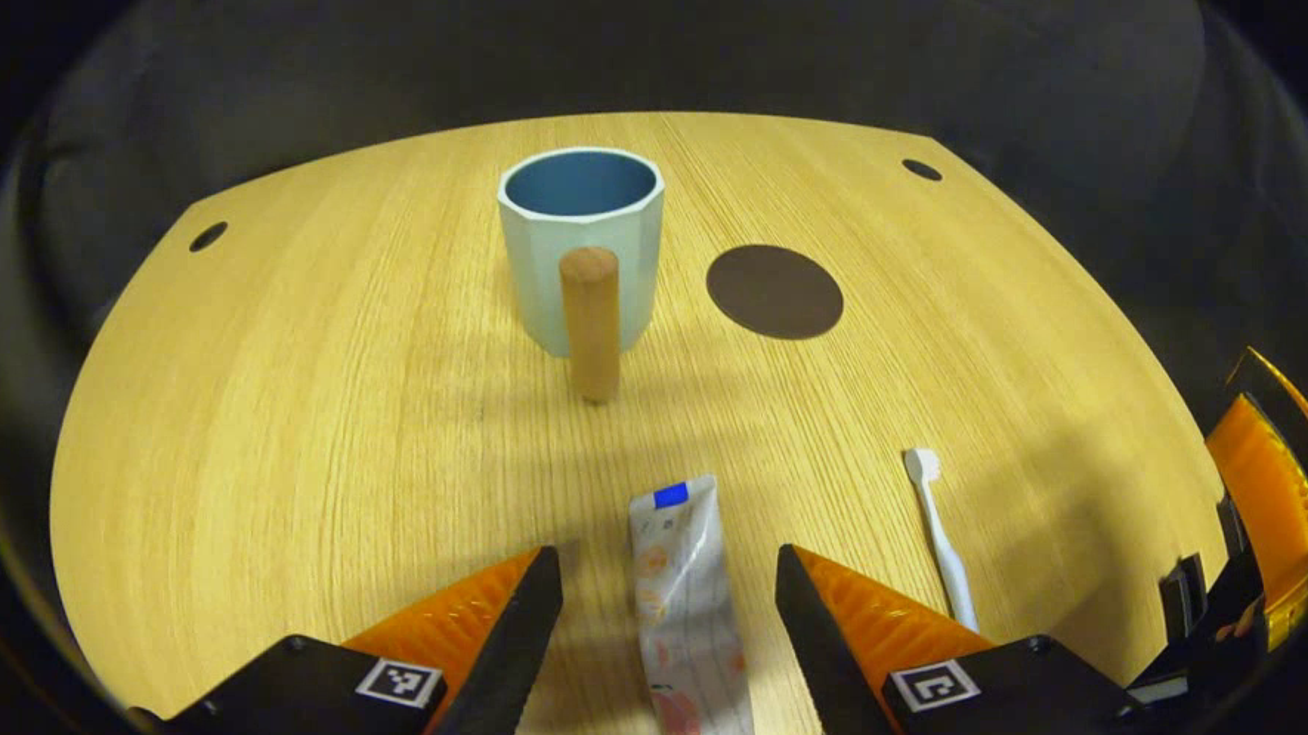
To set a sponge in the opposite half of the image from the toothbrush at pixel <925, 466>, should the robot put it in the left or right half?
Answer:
Left.
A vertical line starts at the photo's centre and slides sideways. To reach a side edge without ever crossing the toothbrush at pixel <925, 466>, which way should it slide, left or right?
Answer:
Left.
